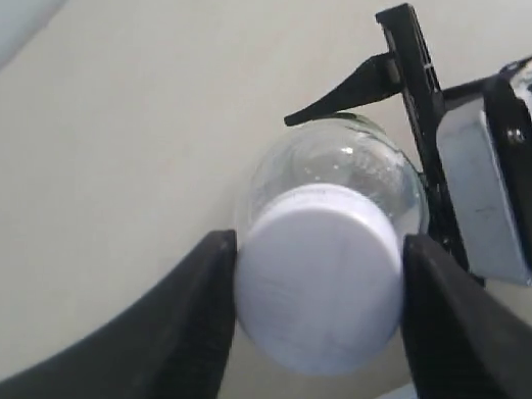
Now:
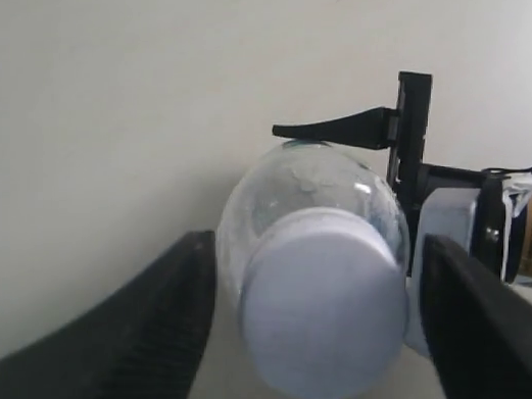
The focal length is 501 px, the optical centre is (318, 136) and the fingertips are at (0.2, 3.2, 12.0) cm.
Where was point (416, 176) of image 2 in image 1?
[431, 106]
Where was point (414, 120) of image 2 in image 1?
[408, 55]
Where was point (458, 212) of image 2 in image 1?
[471, 129]
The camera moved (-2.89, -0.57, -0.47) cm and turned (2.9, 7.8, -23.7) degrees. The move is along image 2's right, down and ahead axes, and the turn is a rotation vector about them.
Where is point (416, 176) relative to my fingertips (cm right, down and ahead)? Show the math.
In image 1: (431, 106)
Lens distortion: small
With the camera's turn undone = (431, 106) rotated by (-2.9, -7.8, 23.7) degrees = (360, 164)
Parallax in x = 360 - 416 = -56 px
Pixels from centre = 360 - 318 = 42 px
Depth = (focal length * move right - pixels from centre * move ahead) / parallax = (501 * (-2.89) - 42 * (-0.47)) / (-56) = (-1447.89 - (-19.74)) / (-56) = -1428.15 / (-56) = 25.5 cm
Right of the camera = (x - centre x) * depth / focal length = (416 - 318) * 25.5 / 501 = 5.0 cm
Down from the camera = (y - centre y) * depth / focal length = (176 - 136) * 25.5 / 501 = 2.0 cm
Offset = (right, down, depth) - fingertips = (5.0, 2.0, 25.5) - (0.2, 3.2, 12.0) = (4.8, -1.2, 13.5) cm
Between the fingers? no
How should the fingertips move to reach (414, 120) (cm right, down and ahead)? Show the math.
In image 1: (408, 55)
Lens distortion: small
With the camera's turn undone = (408, 55) rotated by (-2.9, -7.8, 23.7) degrees = (360, 110)
Parallax in x = 360 - 414 = -54 px
Pixels from centre = 360 - 318 = 42 px
Depth = (focal length * move right - pixels from centre * move ahead) / parallax = (501 * (-2.89) - 42 * (-0.47)) / (-54) = (-1447.89 - (-19.74)) / (-54) = -1428.15 / (-54) = 26.4 cm
Right of the camera = (x - centre x) * depth / focal length = (414 - 318) * 26.4 / 501 = 5.1 cm
Down from the camera = (y - centre y) * depth / focal length = (120 - 136) * 26.4 / 501 = -0.8 cm
Offset = (right, down, depth) - fingertips = (5.1, -0.8, 26.4) - (0.2, 3.2, 12.0) = (4.9, -4.0, 14.4) cm
Between the fingers? no
